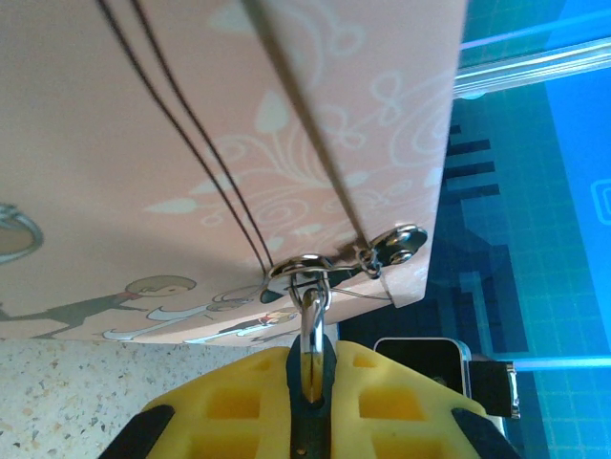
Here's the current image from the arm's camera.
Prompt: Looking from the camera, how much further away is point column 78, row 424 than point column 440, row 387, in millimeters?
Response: about 62 millimetres

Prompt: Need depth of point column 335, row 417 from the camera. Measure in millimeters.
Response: about 60 millimetres

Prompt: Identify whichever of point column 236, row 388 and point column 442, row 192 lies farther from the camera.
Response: point column 442, row 192

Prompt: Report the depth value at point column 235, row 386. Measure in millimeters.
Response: about 71 millimetres

